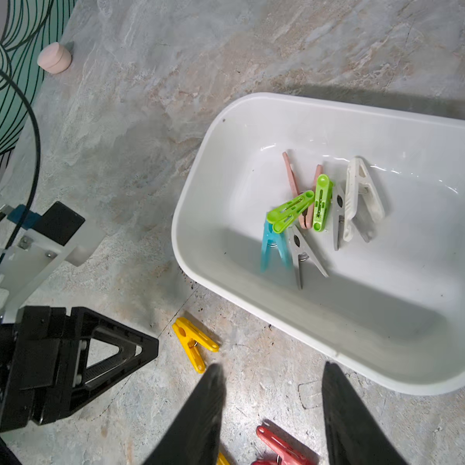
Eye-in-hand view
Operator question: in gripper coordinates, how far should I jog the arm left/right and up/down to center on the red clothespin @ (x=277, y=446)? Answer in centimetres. right by 0.8 centimetres; down by 16.1 centimetres
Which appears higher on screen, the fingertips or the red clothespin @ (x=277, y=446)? the fingertips
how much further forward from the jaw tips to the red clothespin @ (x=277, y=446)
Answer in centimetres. approx. 5.7 centimetres
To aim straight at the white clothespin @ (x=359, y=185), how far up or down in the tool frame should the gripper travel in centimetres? up by 1.4 centimetres
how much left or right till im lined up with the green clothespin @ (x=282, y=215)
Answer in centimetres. right by 1.3 centimetres
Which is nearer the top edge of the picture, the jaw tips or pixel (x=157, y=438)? the jaw tips
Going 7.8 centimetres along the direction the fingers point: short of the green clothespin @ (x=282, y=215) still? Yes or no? yes
